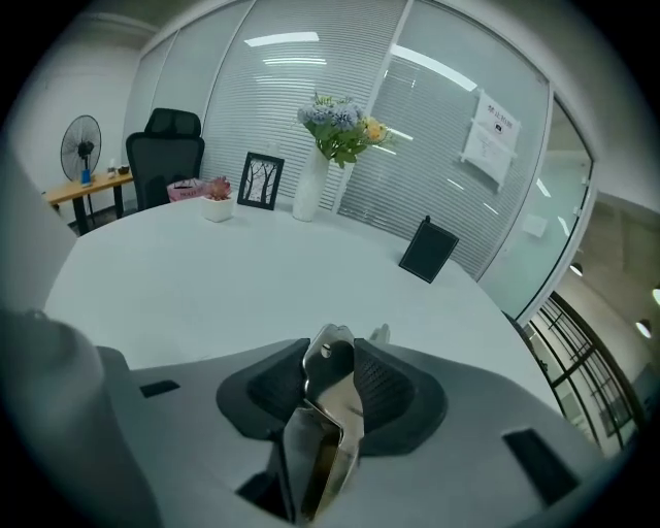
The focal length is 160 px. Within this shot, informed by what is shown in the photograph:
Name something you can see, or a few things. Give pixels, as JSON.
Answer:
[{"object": "metal clip", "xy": [329, 413]}]

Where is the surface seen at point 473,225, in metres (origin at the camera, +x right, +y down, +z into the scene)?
(0.832, -0.229, 0.705)

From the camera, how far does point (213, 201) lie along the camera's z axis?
0.800 feet

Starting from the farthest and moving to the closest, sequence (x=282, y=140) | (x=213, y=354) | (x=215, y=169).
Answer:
(x=215, y=169) > (x=282, y=140) > (x=213, y=354)

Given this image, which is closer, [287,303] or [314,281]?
[287,303]

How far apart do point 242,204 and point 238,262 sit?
298mm

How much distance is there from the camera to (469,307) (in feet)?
0.919

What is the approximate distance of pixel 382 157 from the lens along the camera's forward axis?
667 millimetres

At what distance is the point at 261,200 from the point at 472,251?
45.18 inches

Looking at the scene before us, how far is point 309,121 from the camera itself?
10.57 inches

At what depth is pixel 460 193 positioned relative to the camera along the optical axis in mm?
652

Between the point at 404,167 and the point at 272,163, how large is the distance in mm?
638

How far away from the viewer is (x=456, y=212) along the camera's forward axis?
704mm

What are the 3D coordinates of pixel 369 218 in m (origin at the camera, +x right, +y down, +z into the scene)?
(0.212, -0.255, 0.821)

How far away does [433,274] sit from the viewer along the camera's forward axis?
0.311m

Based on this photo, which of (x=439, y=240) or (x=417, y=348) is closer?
(x=417, y=348)

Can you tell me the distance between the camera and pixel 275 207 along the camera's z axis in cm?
45.8

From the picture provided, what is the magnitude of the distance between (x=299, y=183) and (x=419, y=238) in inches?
12.88
